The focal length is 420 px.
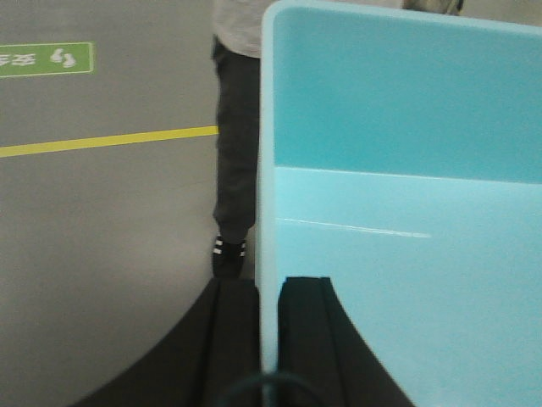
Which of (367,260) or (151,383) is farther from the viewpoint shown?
(367,260)

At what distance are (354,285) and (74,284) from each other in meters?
1.083

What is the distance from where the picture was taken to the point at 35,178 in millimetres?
1563

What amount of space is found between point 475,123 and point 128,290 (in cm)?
105.2

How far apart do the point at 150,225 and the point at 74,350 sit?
1.303 feet

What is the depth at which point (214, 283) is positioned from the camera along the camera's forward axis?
0.107m

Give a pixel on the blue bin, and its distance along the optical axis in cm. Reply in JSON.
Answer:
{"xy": [399, 253], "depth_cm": 23.1}

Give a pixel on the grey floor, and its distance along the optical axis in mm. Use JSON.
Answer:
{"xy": [110, 237], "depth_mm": 1049}

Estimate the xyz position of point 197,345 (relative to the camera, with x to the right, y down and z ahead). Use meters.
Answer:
(-0.013, 0.032, 0.084)

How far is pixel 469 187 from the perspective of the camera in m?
0.244

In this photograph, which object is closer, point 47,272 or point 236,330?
point 236,330

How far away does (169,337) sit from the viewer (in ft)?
0.281

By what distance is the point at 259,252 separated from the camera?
11.8 cm

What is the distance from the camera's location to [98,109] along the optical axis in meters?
1.887

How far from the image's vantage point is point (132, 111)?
192.4 cm

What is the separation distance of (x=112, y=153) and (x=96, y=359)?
87.3 cm

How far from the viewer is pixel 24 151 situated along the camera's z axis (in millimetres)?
1696

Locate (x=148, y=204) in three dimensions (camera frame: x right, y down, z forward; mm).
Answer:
(-363, 66, 1349)

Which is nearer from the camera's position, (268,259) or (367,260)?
(268,259)
